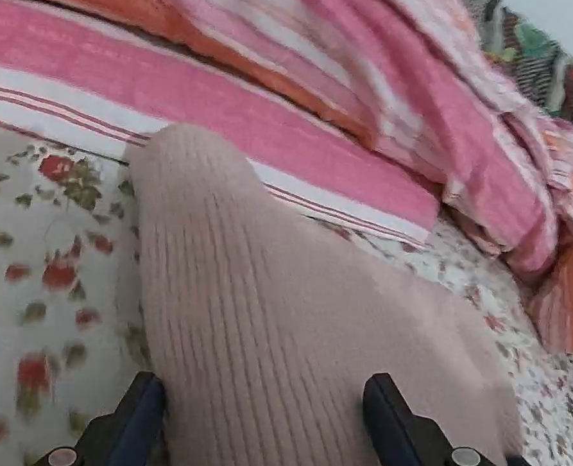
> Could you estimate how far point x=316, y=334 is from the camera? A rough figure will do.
Point x=316, y=334 sits about 0.13 meters away.
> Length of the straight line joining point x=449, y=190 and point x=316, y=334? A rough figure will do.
The distance is about 0.30 meters.
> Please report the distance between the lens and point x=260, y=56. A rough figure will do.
The camera is 0.25 meters from point x=260, y=56.
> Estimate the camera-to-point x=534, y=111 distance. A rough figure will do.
It's about 0.45 meters away.
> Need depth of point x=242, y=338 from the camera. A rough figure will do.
About 0.11 meters from the camera.
